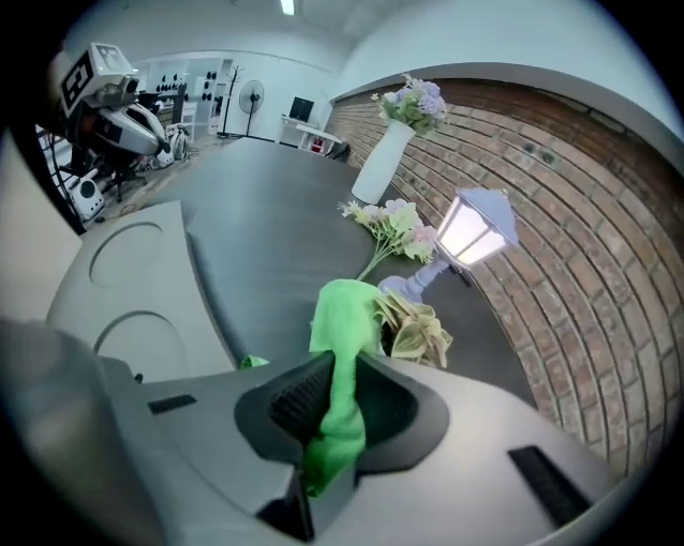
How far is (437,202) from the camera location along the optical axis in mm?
570

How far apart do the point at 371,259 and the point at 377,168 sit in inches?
11.21

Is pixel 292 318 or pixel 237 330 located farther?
pixel 292 318

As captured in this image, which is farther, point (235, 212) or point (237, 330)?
point (235, 212)

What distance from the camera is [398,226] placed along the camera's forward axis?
0.29 metres

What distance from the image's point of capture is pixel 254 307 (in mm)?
150

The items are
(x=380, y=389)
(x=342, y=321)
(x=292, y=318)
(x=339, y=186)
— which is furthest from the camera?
(x=339, y=186)

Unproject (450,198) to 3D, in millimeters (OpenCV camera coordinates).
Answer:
(414, -285, 516)

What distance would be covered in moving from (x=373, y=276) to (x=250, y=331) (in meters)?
0.18

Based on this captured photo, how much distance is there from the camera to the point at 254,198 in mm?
266

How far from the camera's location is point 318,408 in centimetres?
8.7

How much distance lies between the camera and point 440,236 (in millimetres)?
150

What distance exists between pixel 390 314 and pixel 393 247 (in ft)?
0.66

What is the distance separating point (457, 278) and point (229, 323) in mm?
480

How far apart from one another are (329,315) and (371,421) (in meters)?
0.08

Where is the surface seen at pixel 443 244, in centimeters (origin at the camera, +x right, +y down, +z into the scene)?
(10.2, -2.9, 14.6)

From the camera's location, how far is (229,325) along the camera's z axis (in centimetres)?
12.9

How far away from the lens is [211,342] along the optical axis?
0.08 m

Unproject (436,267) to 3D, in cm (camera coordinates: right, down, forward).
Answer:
(11.0, -0.7, 17.3)

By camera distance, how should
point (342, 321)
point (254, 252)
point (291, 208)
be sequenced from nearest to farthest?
point (342, 321) < point (254, 252) < point (291, 208)

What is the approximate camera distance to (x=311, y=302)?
0.18 meters

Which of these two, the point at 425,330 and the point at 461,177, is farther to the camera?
the point at 461,177
